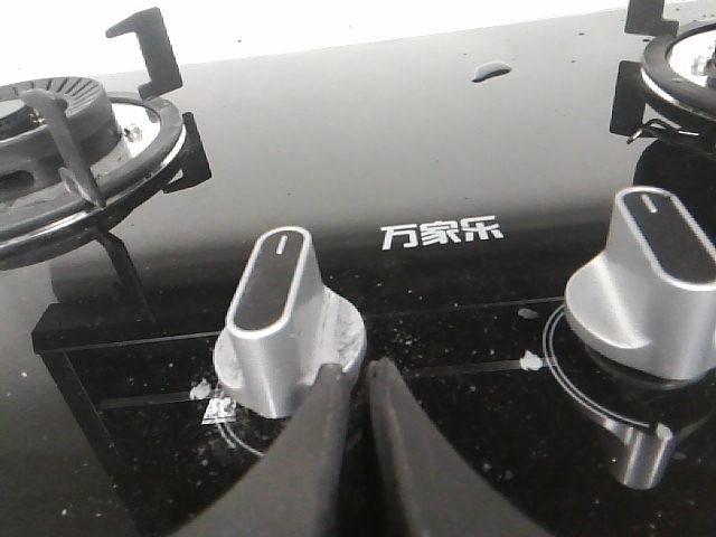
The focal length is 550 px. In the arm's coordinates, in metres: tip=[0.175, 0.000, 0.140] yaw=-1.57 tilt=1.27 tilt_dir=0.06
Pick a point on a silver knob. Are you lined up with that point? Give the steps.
Silver knob: at (281, 319)
Spot straight below the gripper: (376, 489)
Error right in the picture ≈ -0.017 m
Error up in the picture ≈ 0.018 m
Picture right, in the arm's axes = (cos(yaw), sin(yaw)) = (cos(-1.57), sin(-1.57)) = (0.001, -1.000)
Picture up, in the arm's axes = (-sin(yaw), cos(yaw)) = (1.000, 0.001)
Move = error right · picture right + error up · picture up = -0.017 · (0.001, -1.000) + 0.018 · (1.000, 0.001) = (0.018, 0.017) m
Goal = tip + move = (0.175, 0.000) + (0.018, 0.017) = (0.193, 0.017) m
Distance to move = √(0.018² + 0.017²) = 0.025 m
Lined up (within 0.02 m)? 0.025 ≥ 0.02, so no
